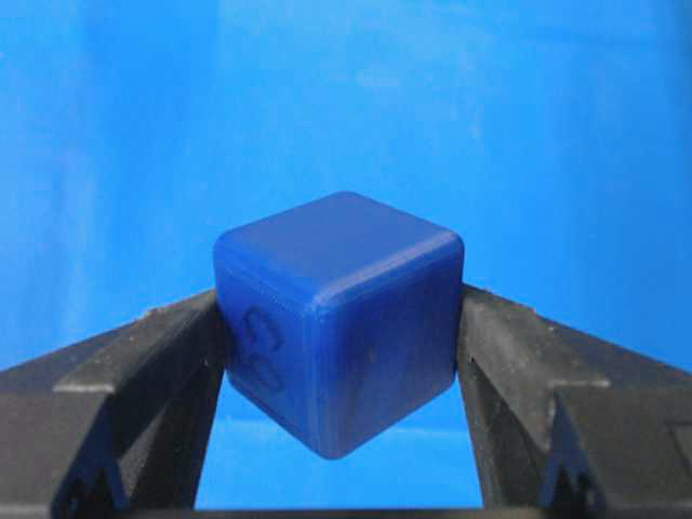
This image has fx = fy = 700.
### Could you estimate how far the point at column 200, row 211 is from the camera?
0.409 metres.

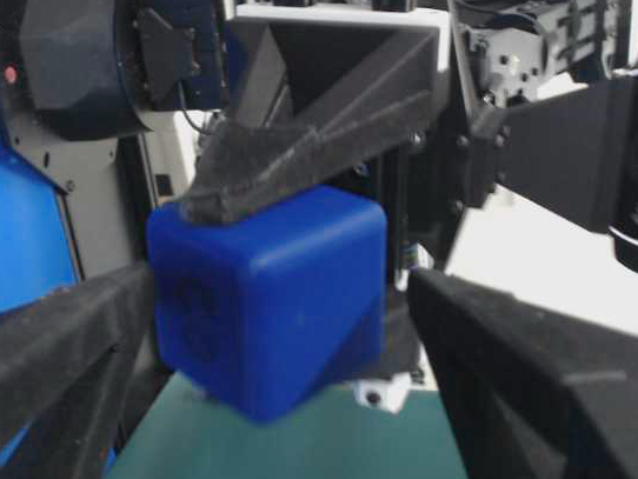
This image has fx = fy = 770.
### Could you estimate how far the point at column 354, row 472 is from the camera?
0.683 metres.

